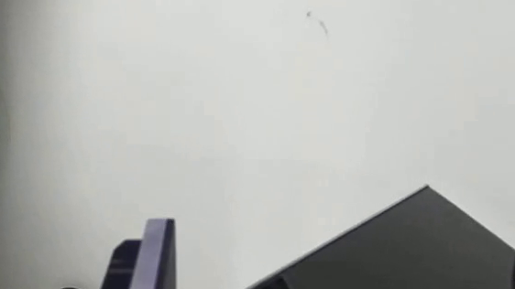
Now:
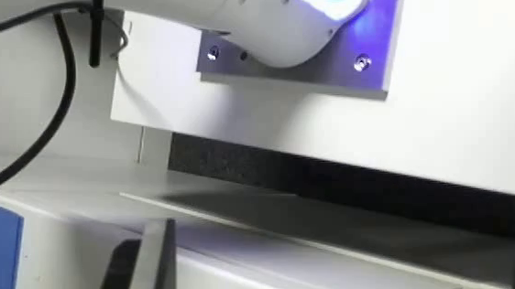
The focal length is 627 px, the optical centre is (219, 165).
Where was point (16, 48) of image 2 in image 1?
out of view
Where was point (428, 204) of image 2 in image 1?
hidden
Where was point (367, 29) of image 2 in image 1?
out of view
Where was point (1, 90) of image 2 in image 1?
out of view
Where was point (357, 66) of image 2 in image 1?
out of view
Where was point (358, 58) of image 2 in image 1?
out of view
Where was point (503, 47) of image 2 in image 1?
out of view
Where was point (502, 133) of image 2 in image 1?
out of view
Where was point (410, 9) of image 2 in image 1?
out of view
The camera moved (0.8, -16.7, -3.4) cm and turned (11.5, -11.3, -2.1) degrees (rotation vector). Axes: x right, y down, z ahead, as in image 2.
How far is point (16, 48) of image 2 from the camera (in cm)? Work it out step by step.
In image 1: out of view, so can't triangulate
Estimated depth ≈ 162.4 cm
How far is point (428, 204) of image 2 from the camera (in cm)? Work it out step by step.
In image 1: hidden, so can't triangulate
Estimated depth ≈ 140.6 cm
